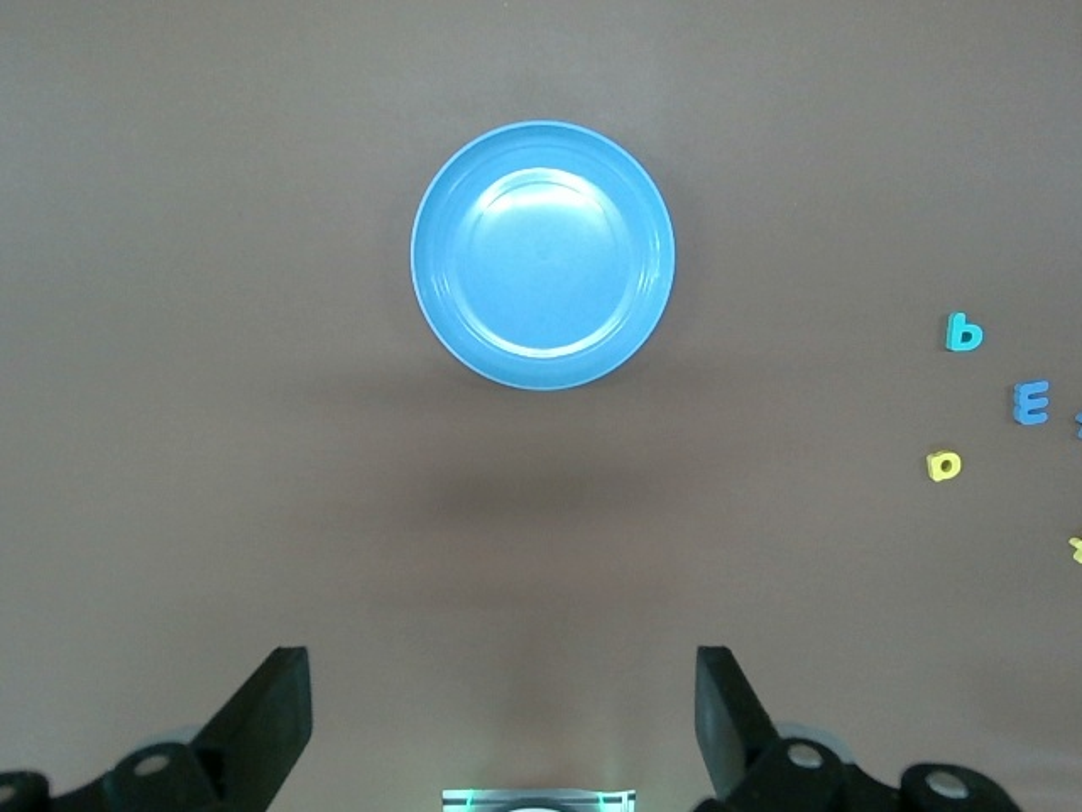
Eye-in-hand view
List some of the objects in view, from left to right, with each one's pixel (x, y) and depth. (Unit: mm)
1. blue plate: [543, 252]; 506 mm
2. yellow letter: [942, 466]; 561 mm
3. blue letter: [962, 335]; 529 mm
4. blue letter: [1030, 405]; 543 mm

